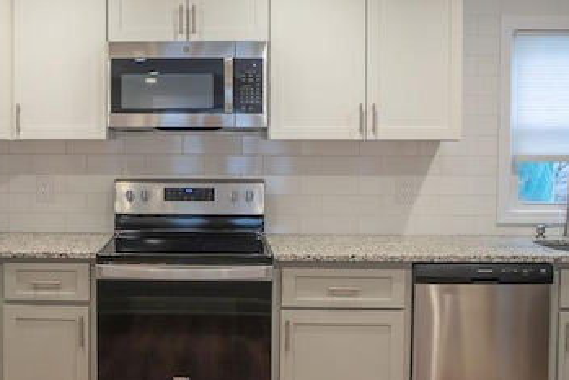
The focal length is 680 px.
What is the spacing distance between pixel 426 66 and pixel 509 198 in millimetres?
913

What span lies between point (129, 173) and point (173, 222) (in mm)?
374

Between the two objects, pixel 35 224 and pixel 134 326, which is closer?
pixel 134 326

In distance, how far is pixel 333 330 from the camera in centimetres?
306

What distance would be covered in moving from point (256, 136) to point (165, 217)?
24.9 inches

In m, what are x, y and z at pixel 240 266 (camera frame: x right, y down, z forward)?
(-0.19, 0.32, 2.89)

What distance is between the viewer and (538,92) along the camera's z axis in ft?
12.4

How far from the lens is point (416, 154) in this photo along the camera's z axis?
12.0ft

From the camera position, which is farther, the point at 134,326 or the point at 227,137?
the point at 227,137

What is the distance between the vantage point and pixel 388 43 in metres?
3.28

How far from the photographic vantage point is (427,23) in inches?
130

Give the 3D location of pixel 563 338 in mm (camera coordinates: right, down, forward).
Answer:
(1203, 644, 3196)

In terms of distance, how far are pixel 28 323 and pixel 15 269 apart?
0.80ft

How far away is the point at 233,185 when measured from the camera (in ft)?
11.1

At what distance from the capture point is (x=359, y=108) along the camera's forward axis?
3.29 meters

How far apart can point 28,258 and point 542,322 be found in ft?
7.42

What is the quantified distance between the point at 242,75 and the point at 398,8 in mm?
815

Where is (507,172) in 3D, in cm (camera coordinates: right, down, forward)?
(115, -10, 373)

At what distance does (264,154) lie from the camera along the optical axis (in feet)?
11.6

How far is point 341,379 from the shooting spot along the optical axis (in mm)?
3084
